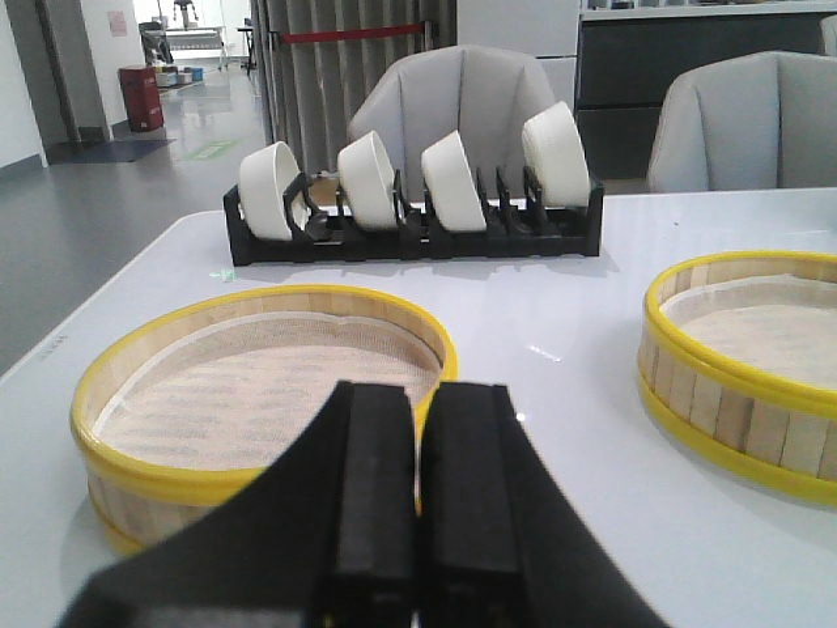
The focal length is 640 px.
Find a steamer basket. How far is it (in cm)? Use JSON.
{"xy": [144, 496], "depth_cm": 30.7}
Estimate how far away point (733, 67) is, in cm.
104.1
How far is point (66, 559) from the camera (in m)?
0.336
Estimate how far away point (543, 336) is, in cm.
53.4
